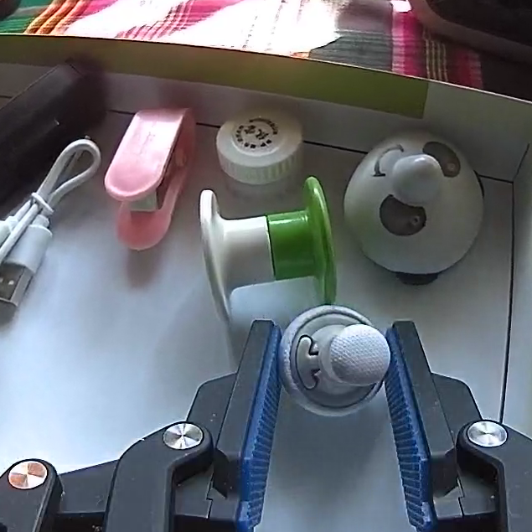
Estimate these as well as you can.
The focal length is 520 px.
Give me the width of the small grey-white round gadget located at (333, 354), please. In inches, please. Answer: It's about 0.9 inches across.
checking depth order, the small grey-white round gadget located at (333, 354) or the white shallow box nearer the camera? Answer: It's the small grey-white round gadget.
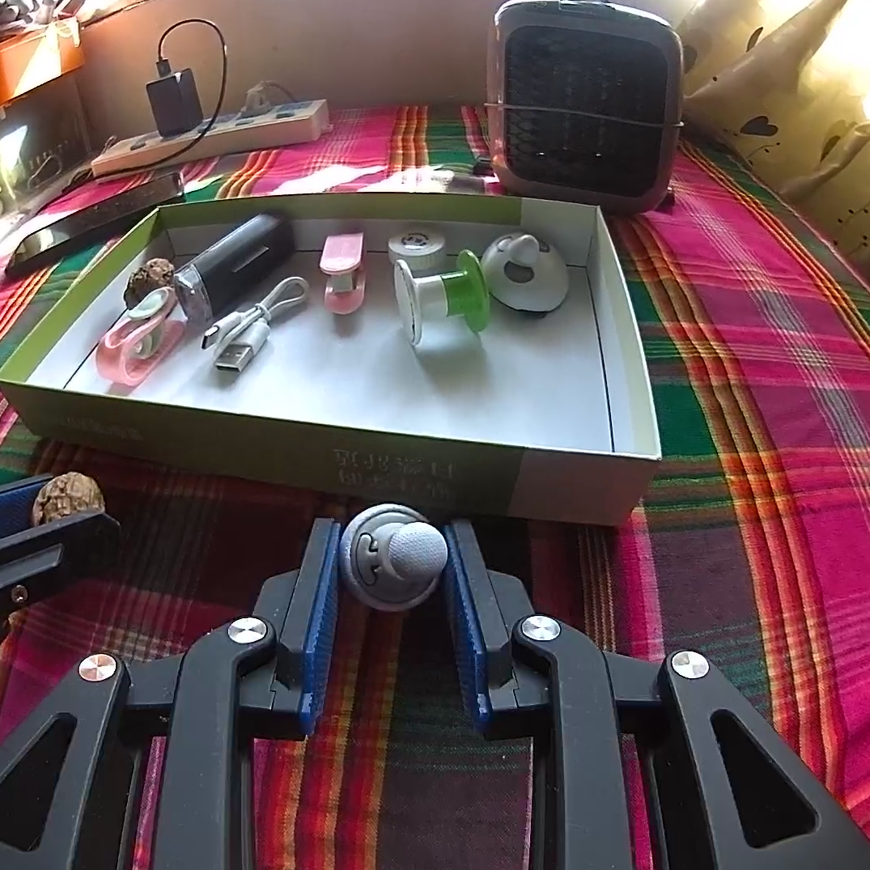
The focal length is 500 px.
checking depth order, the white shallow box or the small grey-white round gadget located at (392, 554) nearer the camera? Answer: It's the small grey-white round gadget.
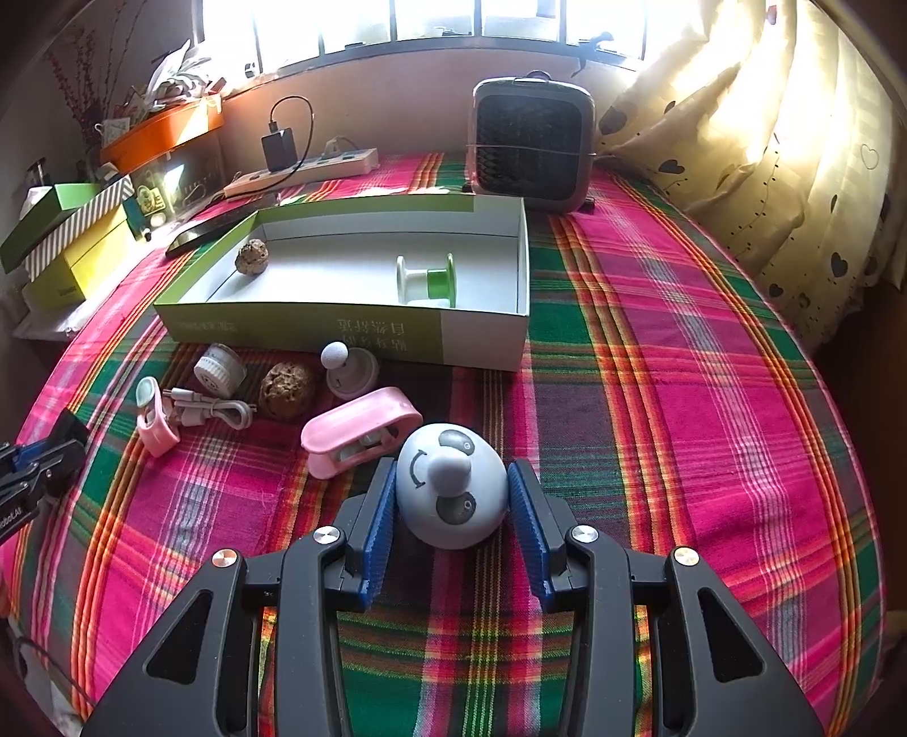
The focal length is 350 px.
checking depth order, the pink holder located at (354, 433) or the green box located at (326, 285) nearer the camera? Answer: It's the pink holder.
